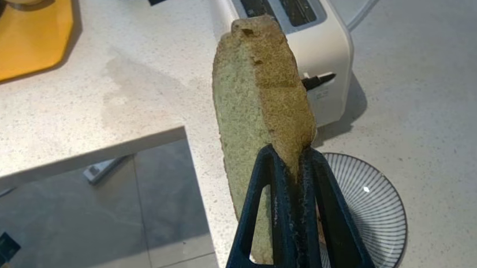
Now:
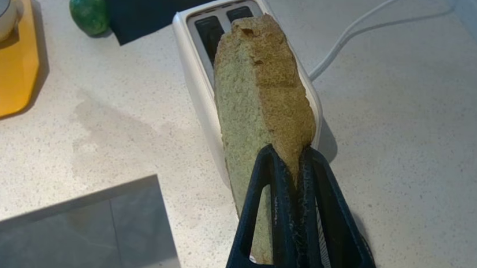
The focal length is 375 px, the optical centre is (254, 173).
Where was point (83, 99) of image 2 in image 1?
[114, 56]
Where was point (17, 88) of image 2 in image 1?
[51, 45]
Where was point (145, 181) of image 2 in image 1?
[172, 133]
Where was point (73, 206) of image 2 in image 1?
[102, 156]
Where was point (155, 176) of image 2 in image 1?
[182, 128]
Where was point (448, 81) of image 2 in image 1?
out of view
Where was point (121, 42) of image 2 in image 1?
[152, 3]
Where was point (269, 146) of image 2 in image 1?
on the gripper
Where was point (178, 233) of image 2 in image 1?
[204, 182]
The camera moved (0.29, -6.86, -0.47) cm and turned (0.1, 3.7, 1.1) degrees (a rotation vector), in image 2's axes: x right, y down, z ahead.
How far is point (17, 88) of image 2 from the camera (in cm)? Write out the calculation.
In image 1: (51, 45)
Lens distortion: small
With the camera's turn undone = (51, 45) rotated by (-0.1, -3.7, -1.1) degrees = (16, 45)
Disparity in y = 45 - 88 = -43 px
Pixels from centre = 45 - 173 = -128 px
Depth = (focal length · move down - pixels from centre · move ahead) / disparity = (375 · (-6.86) - (-128) · (-0.47)) / (-43) = (-2572.5 - 60.16) / (-43) = -2632.66 / (-43) = 61.2 cm
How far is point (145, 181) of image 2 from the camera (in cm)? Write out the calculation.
In image 1: (172, 133)
Lens distortion: small
With the camera's turn undone = (172, 133) rotated by (-0.1, -3.7, -1.1) degrees = (145, 135)
Disparity in y = 135 - 181 = -46 px
Pixels from centre = 135 - 173 = -38 px
Depth = (focal length · move down - pixels from centre · move ahead) / disparity = (375 · (-6.86) - (-38) · (-0.47)) / (-46) = (-2572.5 - 17.86) / (-46) = -2590.36 / (-46) = 56.3 cm
